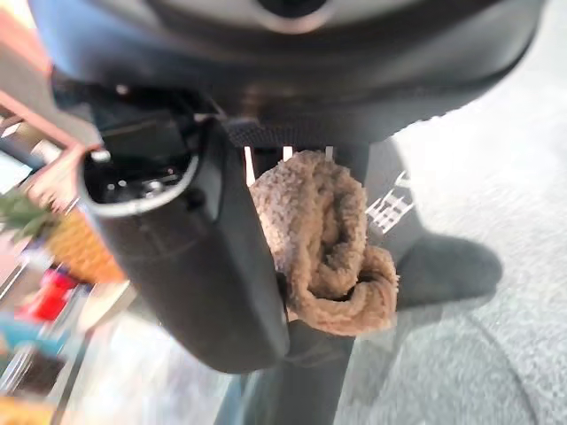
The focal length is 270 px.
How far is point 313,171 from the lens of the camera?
0.303ft

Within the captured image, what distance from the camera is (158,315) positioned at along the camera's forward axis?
68 mm

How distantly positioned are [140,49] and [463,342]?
1.620ft

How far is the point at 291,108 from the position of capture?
55 mm

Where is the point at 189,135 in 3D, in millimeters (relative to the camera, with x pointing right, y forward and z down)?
(-19, 54, -17)

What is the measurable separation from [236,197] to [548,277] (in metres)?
0.50

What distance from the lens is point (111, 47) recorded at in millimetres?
45

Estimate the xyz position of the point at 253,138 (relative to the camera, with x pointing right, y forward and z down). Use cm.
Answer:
(-0.8, 7.7, -2.4)

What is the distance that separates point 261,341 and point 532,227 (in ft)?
1.73

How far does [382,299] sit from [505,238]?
475 mm

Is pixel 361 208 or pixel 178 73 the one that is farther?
pixel 361 208

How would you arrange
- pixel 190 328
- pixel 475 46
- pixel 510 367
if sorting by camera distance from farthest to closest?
pixel 510 367 → pixel 190 328 → pixel 475 46

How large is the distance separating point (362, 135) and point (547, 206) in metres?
0.53

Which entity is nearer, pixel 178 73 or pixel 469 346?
pixel 178 73

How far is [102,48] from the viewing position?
0.148 feet

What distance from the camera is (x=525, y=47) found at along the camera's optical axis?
0.05m

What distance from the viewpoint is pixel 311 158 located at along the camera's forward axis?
93mm

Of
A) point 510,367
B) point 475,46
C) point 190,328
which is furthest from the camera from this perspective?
point 510,367

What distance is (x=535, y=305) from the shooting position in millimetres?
360

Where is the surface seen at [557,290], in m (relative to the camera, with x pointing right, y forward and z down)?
(0.370, 0.354, 0.095)

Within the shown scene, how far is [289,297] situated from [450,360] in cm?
43.0

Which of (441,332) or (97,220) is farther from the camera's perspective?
(441,332)

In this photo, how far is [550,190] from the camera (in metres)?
0.43
